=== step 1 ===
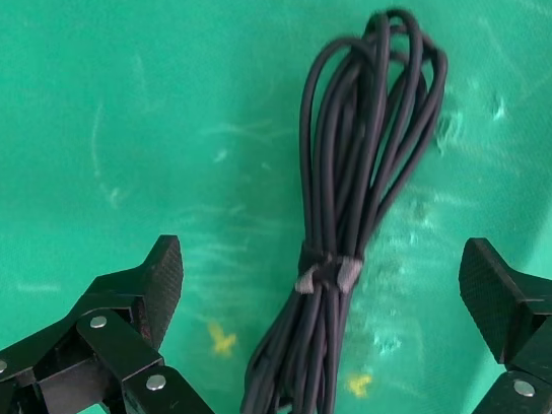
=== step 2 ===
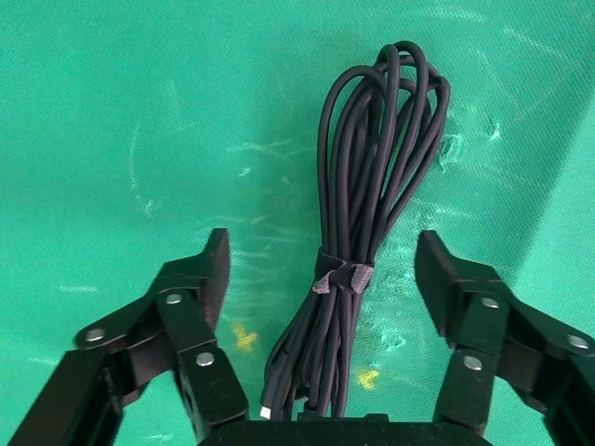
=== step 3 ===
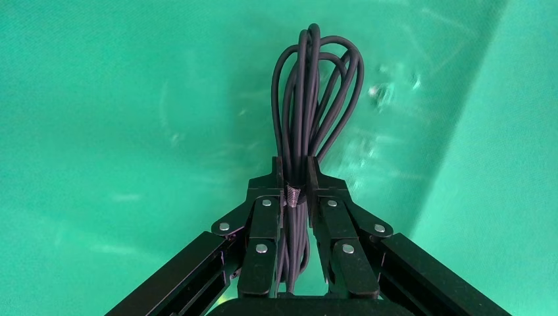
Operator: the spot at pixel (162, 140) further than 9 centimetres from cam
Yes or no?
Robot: Yes.
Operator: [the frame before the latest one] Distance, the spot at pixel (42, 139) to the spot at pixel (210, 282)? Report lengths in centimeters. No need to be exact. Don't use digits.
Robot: Twelve centimetres.
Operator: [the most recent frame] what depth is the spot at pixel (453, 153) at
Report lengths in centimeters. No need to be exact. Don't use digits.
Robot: Eighteen centimetres.
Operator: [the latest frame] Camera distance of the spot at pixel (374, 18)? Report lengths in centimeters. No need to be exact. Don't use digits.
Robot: Seventeen centimetres.
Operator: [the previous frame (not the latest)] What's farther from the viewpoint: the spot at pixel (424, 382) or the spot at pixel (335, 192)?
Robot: The spot at pixel (424, 382).
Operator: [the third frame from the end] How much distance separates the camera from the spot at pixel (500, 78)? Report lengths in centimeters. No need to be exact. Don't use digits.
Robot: Seventeen centimetres.
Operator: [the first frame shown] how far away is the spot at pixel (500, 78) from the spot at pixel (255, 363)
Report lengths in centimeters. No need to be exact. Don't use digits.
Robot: Fifteen centimetres.
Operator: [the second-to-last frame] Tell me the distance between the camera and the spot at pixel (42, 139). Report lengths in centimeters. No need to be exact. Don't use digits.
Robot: Eighteen centimetres.
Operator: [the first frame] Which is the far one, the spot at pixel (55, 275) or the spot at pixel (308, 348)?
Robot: The spot at pixel (55, 275).
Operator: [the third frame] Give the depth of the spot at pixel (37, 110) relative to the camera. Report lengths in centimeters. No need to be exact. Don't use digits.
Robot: Nineteen centimetres.
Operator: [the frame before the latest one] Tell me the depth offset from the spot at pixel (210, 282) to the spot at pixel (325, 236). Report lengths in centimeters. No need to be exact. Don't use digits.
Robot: Four centimetres.
